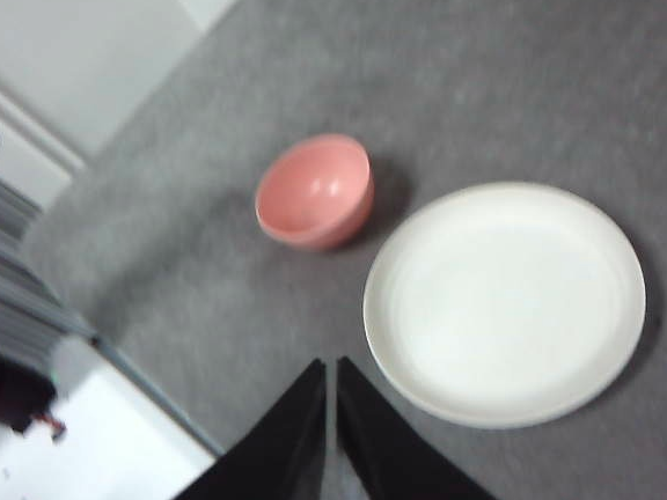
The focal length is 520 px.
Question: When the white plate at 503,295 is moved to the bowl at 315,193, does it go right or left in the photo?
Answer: left

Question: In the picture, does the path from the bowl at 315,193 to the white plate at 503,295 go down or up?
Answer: down

